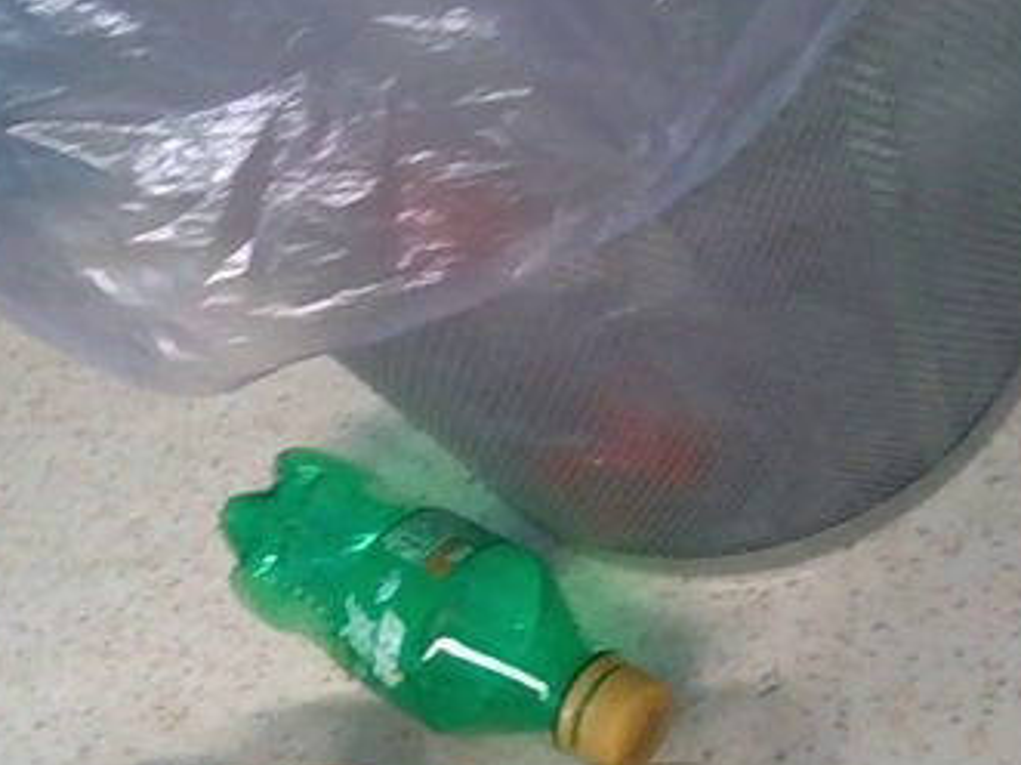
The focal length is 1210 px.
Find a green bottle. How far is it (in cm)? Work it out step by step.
Pixel: (439, 612)
Edge pixels: (395, 700), (496, 538)
Size in pixels = sqrt((496 - 395)**2 + (700 - 538)**2) = 191 px
Real size ~ 5.6 cm
Distance = focal length * real size / size in pixels = 1210 * 5.6 / 191 = 35.5 cm
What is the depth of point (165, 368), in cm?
20.5
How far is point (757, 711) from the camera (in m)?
0.354
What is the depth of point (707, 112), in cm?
18.2
